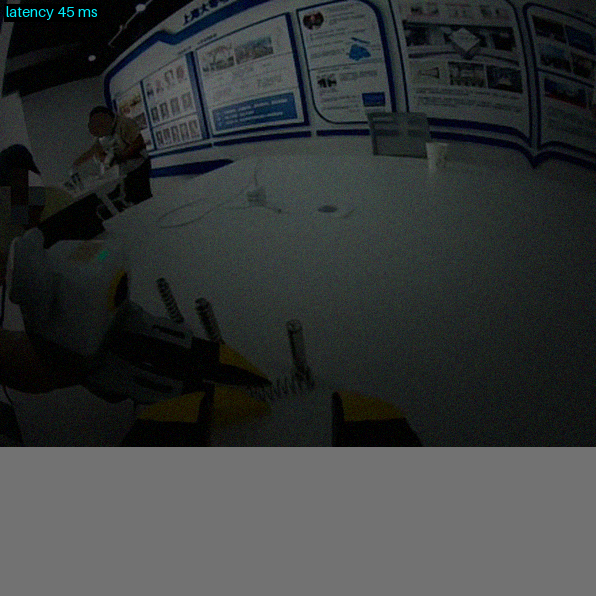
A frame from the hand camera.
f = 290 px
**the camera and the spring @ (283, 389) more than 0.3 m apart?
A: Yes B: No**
B

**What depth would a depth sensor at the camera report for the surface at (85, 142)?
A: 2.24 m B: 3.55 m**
B

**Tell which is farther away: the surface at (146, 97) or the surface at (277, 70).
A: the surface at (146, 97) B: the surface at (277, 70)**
A

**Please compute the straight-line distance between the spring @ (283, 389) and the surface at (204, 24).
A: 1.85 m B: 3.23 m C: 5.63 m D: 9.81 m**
B

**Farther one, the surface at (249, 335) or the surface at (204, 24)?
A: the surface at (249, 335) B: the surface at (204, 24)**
B

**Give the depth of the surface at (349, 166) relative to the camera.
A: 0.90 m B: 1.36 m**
A

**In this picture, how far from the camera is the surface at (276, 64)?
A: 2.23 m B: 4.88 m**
A

